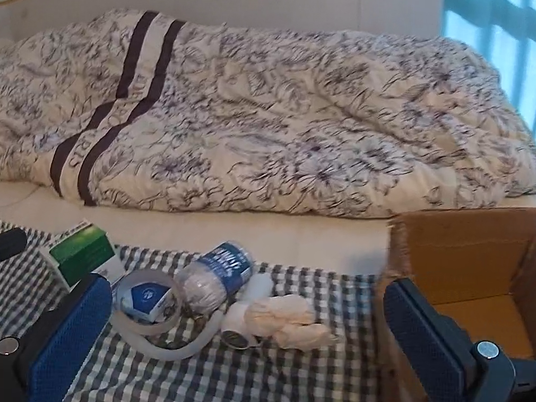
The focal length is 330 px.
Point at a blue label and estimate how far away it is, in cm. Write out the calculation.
Location: (227, 261)
Opposite edges: (213, 248), (245, 283)
Size in the image = sqrt((245 - 213)**2 + (283 - 248)**2) = 47 px
Actual size ~ 5.6 cm
Distance = focal length * actual size / size in the image = 330 * 5.6 / 47 = 39.3 cm
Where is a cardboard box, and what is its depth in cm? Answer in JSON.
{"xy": [513, 275], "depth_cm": 29.9}
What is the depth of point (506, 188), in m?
0.429
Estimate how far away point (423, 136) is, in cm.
53.9
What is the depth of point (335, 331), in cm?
32.6
